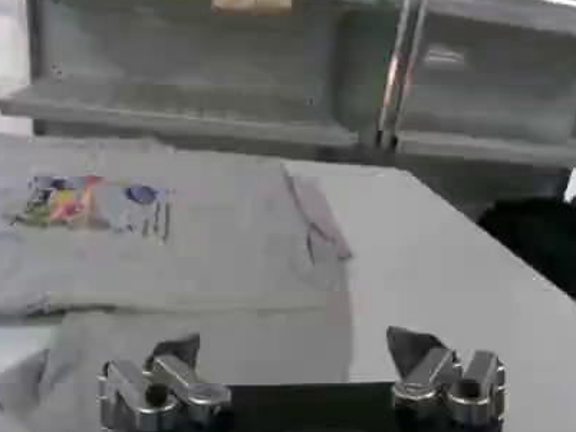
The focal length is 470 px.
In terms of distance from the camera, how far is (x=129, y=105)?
47.30 inches

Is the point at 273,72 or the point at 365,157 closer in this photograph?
the point at 365,157

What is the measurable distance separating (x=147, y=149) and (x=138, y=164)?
6.7 centimetres

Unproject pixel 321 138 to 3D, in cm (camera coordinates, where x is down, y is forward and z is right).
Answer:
(-20.4, 126.3, 8.8)

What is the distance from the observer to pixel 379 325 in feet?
1.125

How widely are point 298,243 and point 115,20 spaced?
4.094 ft

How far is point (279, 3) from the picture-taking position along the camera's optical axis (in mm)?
1127

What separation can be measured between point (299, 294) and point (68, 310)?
16.4 cm

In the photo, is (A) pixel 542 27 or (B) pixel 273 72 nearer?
(A) pixel 542 27

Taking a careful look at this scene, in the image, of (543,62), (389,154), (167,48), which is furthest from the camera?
(543,62)

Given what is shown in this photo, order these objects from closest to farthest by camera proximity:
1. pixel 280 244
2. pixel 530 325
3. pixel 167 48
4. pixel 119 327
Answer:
pixel 119 327 → pixel 530 325 → pixel 280 244 → pixel 167 48

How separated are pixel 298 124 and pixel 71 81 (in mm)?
682

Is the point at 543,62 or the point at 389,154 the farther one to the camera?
the point at 543,62

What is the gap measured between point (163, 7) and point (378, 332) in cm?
136.2

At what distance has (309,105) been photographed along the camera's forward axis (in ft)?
5.105

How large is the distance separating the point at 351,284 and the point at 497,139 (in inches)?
52.32

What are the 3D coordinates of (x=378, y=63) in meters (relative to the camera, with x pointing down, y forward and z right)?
(-0.489, 1.542, 0.292)

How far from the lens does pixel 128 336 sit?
284mm

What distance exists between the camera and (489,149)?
54.76 inches

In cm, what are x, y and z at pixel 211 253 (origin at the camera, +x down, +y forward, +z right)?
(3.2, 40.4, -6.6)

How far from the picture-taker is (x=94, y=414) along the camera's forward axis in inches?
8.81

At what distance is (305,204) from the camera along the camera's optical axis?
54.9 centimetres

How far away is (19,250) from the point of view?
362 mm
